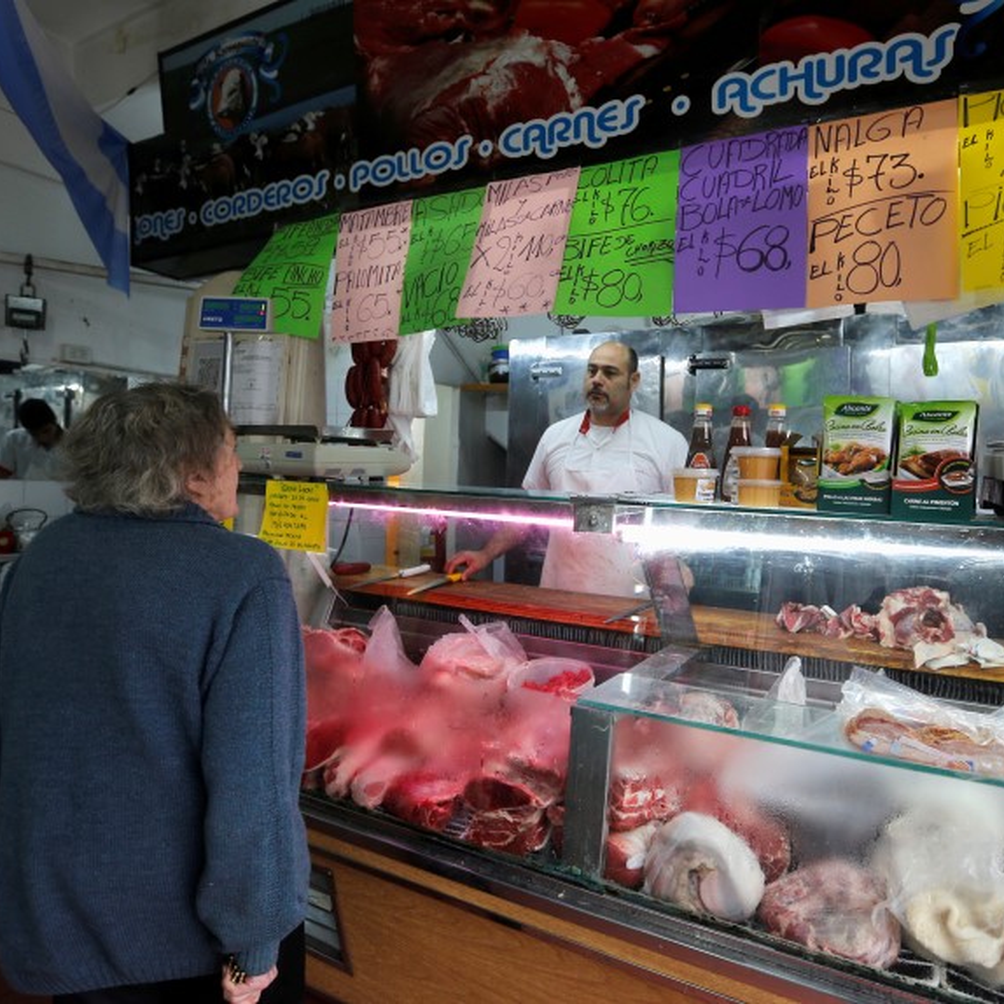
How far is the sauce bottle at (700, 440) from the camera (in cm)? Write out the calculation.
Endpoints: (701, 402), (701, 469)
Actual size ≈ 22.1 cm
Size in pixels = 469 - 402 = 67 px
Focal length ≈ 770 px
Distance from the camera = focal length × actual size / size in pixels = 770 × 22.1 / 67 = 254.0 cm
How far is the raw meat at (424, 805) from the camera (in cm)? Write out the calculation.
Endpoints: (392, 788), (458, 808)
Actual size ≈ 18.4 cm
Size in pixels = √((458 - 392)² + (808 - 788)²) = 69 px
Distance from the camera = focal length × actual size / size in pixels = 770 × 18.4 / 69 = 205.3 cm
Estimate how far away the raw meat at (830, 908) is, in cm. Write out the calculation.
Endpoints: (760, 900), (901, 941)
Actual size ≈ 29.5 cm
Size in pixels = √((901 - 760)² + (941 - 900)²) = 147 px
Distance from the camera = focal length × actual size / size in pixels = 770 × 29.5 / 147 = 154.5 cm
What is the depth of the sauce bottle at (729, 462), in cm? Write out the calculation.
Endpoints: (745, 403), (727, 501)
Actual size ≈ 30.4 cm
Size in pixels = √((745 - 727)² + (501 - 403)²) = 100 px
Distance from the camera = focal length × actual size / size in pixels = 770 × 30.4 / 100 = 234.1 cm
